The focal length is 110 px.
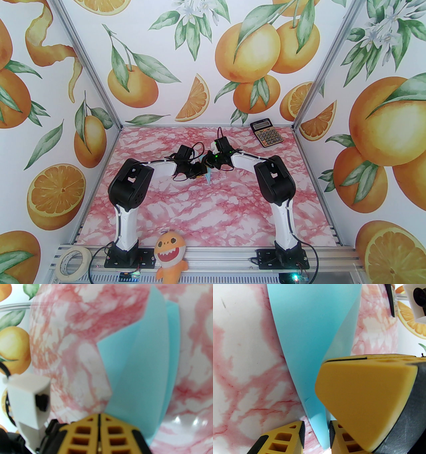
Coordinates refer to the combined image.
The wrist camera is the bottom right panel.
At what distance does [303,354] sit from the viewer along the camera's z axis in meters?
0.074

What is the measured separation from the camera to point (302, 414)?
0.092m

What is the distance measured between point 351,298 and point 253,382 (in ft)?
0.376

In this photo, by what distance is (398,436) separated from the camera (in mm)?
27

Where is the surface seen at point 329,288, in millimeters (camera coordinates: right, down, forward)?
(11, -67, 73)

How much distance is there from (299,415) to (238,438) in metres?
0.057

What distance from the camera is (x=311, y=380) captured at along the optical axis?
0.277 ft

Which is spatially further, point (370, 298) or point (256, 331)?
point (370, 298)

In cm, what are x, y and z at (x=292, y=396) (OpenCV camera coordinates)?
(-1.8, 2.0, 8.2)

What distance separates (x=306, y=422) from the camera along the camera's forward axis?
0.319ft

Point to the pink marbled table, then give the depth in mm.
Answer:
[246,367], 56 mm

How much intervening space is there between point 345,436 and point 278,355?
7.3 cm

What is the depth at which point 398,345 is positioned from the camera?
1.529 ft

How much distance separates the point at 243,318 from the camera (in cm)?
4.8

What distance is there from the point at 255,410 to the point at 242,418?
13 mm

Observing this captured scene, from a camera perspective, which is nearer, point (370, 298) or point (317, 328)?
point (317, 328)

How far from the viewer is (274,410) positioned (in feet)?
0.241

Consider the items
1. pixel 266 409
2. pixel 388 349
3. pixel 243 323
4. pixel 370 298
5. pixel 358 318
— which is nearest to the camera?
pixel 243 323
